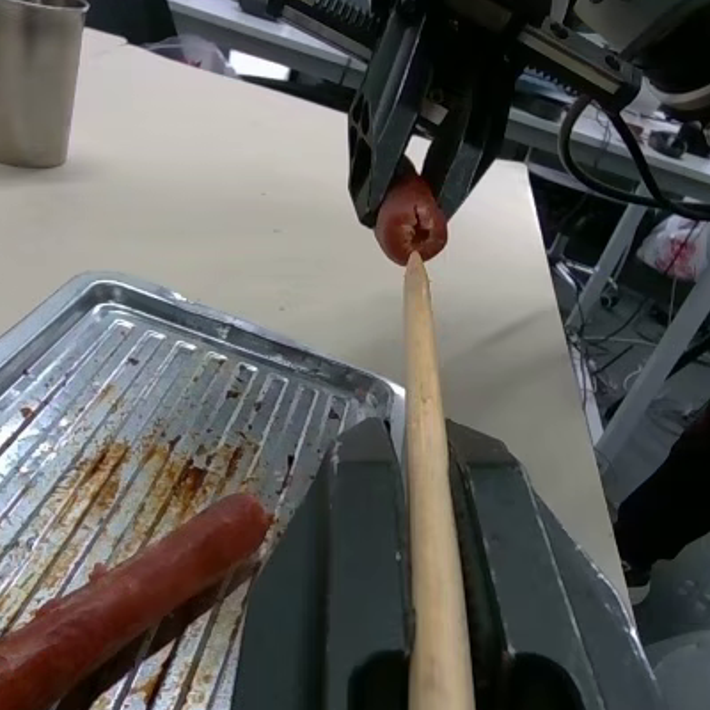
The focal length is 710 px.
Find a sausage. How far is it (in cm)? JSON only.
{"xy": [77, 631], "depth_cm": 15.2}
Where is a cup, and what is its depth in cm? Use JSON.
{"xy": [25, 27], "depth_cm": 35.8}
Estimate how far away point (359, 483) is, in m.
0.073
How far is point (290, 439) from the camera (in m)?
0.252
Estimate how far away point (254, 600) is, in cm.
6.4
